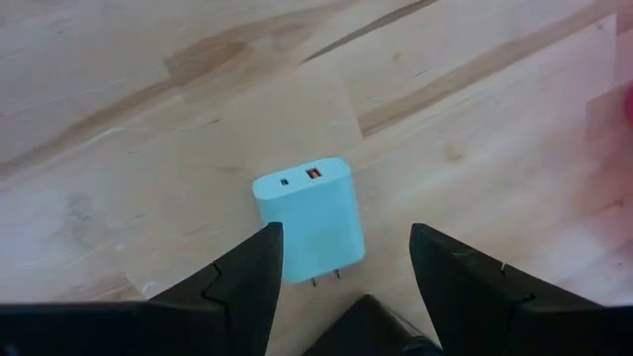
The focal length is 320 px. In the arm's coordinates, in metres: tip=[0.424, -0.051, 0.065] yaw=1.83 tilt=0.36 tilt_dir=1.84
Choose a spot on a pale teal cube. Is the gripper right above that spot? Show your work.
Pale teal cube: at (308, 222)
Going straight down, the gripper lands at: (315, 200)
Gap right in the image ≈ -0.003 m
Gap up in the image ≈ -0.011 m
Image right, in the arm's axes = (cos(yaw), sin(yaw)) = (cos(1.83), sin(1.83)) = (-0.256, 0.967)
Image up, in the arm's axes = (-sin(yaw), cos(yaw)) = (-0.967, -0.256)
Move = gap right × image right + gap up × image up = -0.003 × (-0.256, 0.967) + (-0.011) × (-0.967, -0.256) = (0.011, 0.000) m
Goal = tip + move = (0.424, -0.051) + (0.011, 0.000) = (0.435, -0.051) m
Length of the move = √(0.011² + 0.000²) = 0.011 m
Lined up (within 0.02 m)? 0.011 < 0.02, so yes
